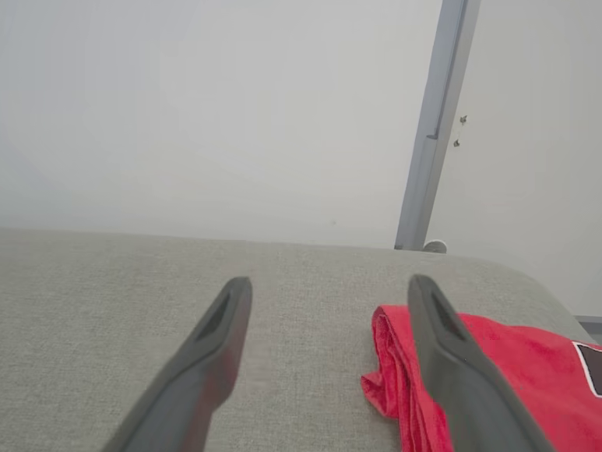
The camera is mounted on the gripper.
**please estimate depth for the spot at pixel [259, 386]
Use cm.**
27.3

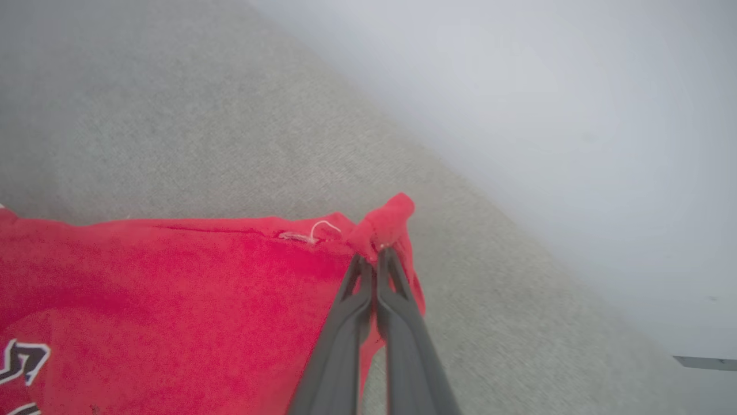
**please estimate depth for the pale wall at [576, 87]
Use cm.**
26.1

